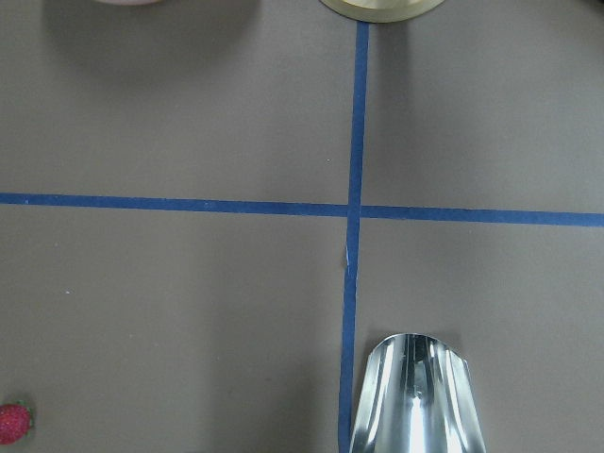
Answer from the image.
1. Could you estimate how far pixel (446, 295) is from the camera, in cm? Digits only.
33.9
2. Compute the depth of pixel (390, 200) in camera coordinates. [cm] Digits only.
34.9
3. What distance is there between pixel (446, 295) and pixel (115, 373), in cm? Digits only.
27.9
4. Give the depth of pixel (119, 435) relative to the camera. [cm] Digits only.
36.1
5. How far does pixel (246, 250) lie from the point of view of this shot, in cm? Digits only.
36.0
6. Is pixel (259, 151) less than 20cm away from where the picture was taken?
No.
